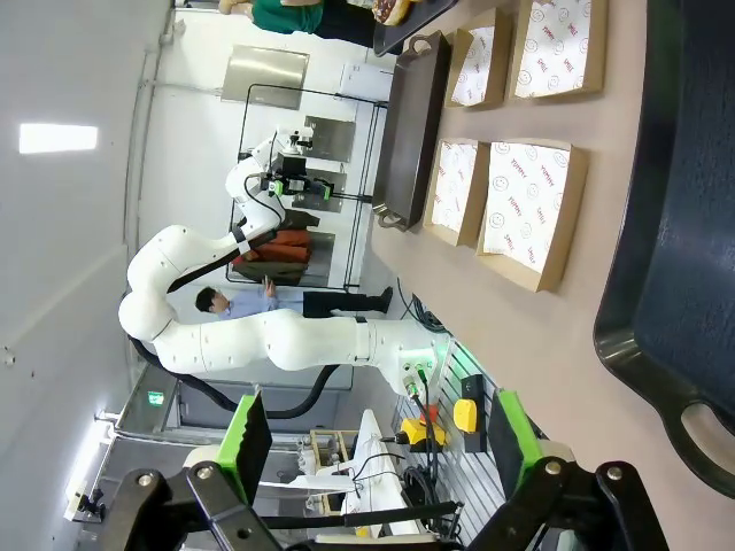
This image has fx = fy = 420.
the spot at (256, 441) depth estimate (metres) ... 0.12
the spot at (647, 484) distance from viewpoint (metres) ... 0.24
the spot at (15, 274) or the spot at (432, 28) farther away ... spot at (15, 274)
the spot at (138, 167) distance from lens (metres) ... 3.61
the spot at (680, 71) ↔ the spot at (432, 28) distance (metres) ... 0.67
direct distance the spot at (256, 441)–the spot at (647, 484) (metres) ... 0.30
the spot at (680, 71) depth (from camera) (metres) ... 0.22
